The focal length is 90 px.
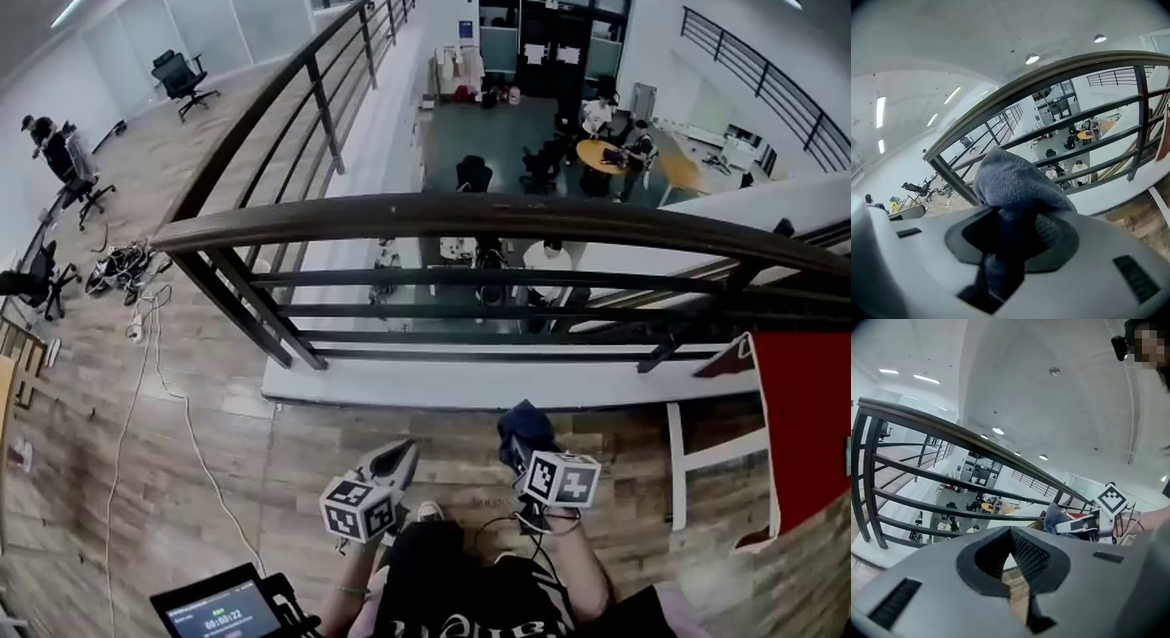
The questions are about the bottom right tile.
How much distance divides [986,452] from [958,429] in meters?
0.184

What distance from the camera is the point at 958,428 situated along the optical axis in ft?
1.244

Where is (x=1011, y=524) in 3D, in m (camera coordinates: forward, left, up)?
(3.126, -0.056, -1.621)

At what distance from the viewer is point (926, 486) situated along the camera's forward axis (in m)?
1.387

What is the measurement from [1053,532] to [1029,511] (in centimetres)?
350.2

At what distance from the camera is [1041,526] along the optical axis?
3.625ft

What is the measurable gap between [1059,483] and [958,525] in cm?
426.3

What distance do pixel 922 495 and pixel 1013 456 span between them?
1545 mm

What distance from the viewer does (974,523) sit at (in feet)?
17.039

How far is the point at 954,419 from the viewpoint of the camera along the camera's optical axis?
3.956 metres

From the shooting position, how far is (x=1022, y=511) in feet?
10.731

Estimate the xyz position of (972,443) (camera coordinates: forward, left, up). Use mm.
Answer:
(433, 187, 175)

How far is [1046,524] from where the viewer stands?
219mm

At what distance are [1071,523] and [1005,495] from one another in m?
0.506

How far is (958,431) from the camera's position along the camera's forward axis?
38.2 centimetres

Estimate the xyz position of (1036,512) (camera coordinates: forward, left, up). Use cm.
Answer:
(370.8, -110.0, -141.4)

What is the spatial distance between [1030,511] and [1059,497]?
8.801ft

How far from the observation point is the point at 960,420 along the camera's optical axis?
4.139 meters
